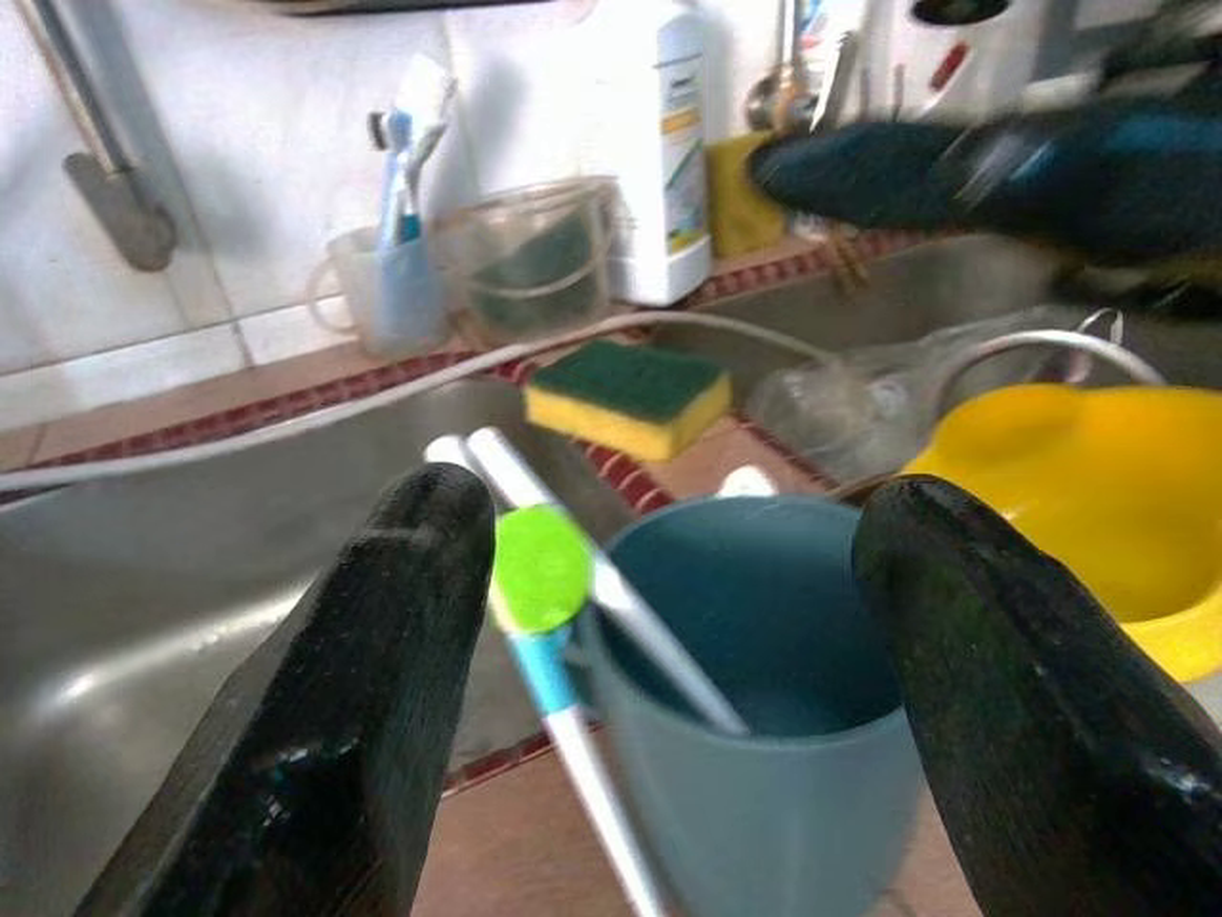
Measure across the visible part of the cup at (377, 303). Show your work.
Actual size ≈ 8.4 cm
Edges: (377, 230), (377, 354)
Size in the image = 354 - 230 = 124 px
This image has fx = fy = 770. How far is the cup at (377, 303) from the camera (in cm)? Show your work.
Depth = focal length * actual size / size in the image = 770 * 8.4 / 124 = 52.2 cm
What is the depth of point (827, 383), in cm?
61.1
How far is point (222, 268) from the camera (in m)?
0.522
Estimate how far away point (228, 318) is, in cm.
53.7
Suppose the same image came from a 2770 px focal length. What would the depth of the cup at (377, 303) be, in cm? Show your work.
Depth = focal length * actual size / size in the image = 2770 * 8.4 / 124 = 187.6 cm
